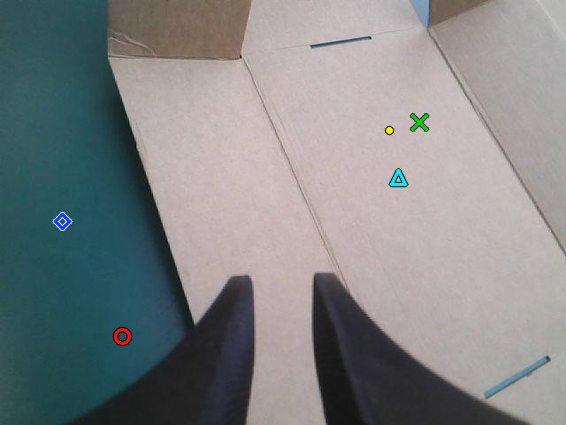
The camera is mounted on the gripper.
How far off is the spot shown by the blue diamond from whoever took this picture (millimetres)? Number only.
248
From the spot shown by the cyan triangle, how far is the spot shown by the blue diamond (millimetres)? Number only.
222
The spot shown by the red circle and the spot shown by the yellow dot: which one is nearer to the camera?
spot shown by the red circle
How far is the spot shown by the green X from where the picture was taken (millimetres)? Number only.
344
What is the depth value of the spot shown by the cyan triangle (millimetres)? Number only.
320
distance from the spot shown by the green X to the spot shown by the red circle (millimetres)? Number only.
258
